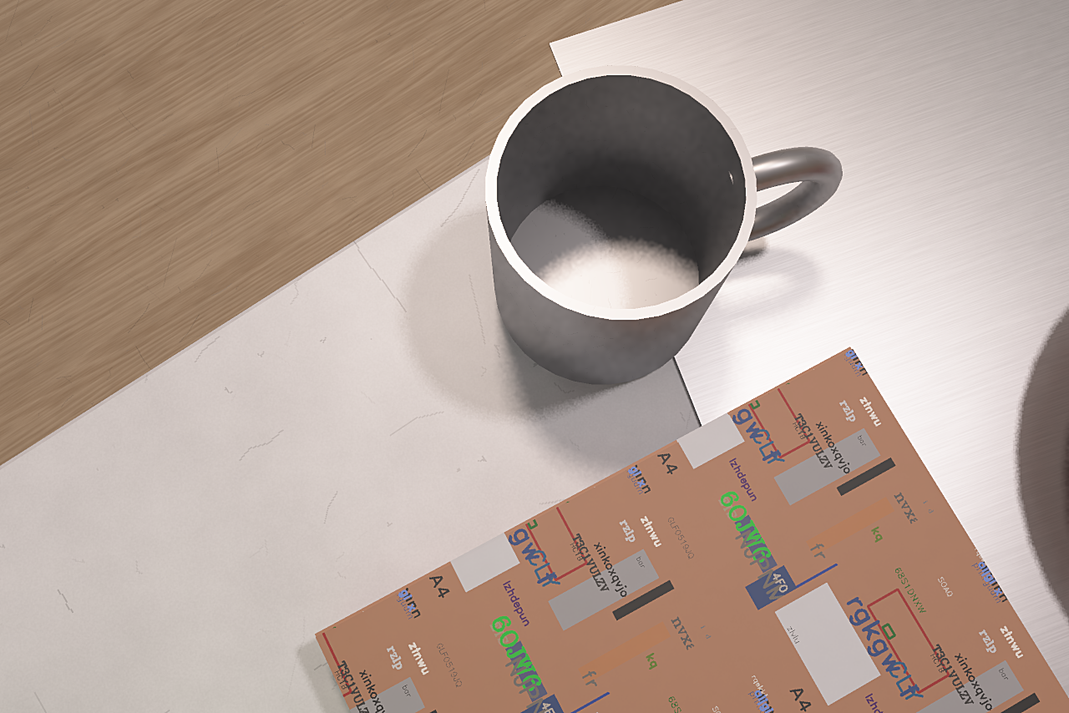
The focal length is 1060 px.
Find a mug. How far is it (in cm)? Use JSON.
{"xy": [628, 217], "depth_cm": 37.4}
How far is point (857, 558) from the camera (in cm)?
32.3
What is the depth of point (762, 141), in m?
0.385
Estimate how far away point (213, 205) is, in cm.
102.9
